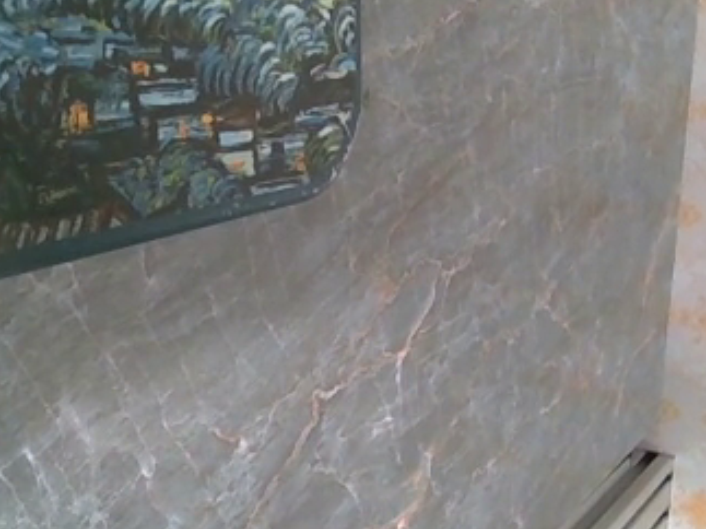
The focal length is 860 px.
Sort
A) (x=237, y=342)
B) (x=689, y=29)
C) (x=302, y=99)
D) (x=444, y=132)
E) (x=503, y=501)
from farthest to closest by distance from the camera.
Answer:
1. (x=689, y=29)
2. (x=503, y=501)
3. (x=444, y=132)
4. (x=237, y=342)
5. (x=302, y=99)

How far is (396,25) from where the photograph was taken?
272 mm

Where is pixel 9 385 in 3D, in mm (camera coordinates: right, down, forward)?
(-70, 25, 167)

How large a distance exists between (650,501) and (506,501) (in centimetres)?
24.2

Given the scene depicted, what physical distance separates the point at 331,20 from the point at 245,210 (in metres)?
0.030

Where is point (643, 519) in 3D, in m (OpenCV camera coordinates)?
(0.191, 0.169, 0.579)

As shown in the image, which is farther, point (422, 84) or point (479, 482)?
point (479, 482)

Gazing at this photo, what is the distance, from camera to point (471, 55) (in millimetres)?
314

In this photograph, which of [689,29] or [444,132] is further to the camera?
[689,29]

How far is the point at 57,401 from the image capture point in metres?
0.178

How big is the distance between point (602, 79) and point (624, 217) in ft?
0.281

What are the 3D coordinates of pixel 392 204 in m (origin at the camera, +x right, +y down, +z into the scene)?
(0.012, -0.019, 0.282)

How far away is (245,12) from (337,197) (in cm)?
15.1

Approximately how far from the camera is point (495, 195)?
0.344 metres

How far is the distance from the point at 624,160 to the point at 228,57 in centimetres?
39.5

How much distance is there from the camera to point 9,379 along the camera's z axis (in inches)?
6.58

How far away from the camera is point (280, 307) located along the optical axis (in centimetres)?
23.9

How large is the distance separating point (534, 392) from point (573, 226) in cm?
8.0

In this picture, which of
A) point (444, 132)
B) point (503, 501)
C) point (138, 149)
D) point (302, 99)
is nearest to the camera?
point (138, 149)

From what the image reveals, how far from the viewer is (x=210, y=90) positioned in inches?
4.02

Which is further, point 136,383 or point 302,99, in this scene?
point 136,383

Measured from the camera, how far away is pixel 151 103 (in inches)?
3.72

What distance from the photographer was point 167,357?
0.204 m
